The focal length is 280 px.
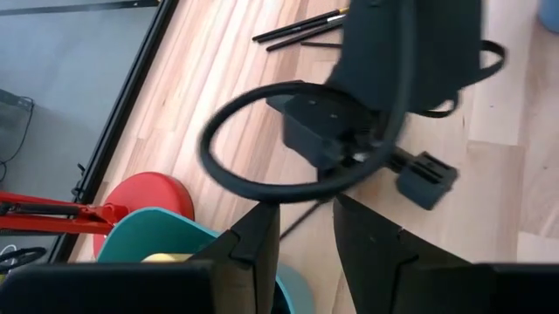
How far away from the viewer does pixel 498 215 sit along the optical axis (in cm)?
25.2

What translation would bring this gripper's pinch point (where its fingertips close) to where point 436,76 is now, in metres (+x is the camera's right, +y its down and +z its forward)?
(0.064, -0.059, 0.026)

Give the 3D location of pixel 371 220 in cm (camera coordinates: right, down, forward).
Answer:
(2.5, 1.7, 8.0)

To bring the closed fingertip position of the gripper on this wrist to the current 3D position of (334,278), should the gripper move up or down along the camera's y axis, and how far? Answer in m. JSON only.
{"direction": "down", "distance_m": 0.101}

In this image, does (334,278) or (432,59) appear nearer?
(432,59)

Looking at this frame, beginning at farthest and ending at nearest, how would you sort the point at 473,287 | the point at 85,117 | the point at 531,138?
the point at 85,117 > the point at 531,138 > the point at 473,287

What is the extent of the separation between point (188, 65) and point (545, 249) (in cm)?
48.6

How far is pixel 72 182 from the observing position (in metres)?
1.74

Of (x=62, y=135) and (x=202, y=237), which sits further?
(x=62, y=135)

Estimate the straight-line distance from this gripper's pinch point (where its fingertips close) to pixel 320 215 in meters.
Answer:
0.20

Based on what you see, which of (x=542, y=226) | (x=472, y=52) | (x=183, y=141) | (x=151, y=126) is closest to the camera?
(x=472, y=52)

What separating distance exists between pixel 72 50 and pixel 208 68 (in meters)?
2.47

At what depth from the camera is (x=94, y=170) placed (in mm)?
432

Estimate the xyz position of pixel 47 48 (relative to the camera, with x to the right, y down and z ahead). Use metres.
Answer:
(-1.965, -0.933, 2.347)

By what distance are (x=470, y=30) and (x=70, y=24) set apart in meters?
3.08

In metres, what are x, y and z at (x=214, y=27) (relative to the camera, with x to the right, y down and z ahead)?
(-0.110, -0.216, 0.460)

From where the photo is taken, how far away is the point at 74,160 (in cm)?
180.4

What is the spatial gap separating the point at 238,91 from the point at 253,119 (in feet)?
0.18

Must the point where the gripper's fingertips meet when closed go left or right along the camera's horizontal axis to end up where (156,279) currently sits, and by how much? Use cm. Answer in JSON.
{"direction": "left", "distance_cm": 2.6}

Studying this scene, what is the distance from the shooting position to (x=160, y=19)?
0.49 m

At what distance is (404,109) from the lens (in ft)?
0.43

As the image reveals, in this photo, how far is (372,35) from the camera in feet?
0.45

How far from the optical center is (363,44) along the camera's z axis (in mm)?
139

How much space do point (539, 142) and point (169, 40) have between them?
0.53 metres

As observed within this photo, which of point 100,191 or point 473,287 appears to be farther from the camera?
point 100,191

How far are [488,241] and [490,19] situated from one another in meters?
0.24

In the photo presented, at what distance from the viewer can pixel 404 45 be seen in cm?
12.9
